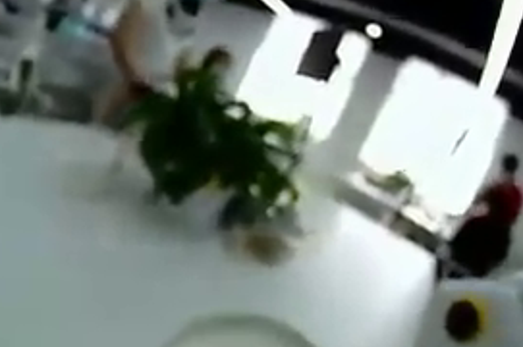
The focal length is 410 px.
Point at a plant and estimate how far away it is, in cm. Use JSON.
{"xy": [201, 139], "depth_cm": 71.7}
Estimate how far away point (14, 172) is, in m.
0.720
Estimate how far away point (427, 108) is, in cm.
460.9
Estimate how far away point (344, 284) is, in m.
0.936
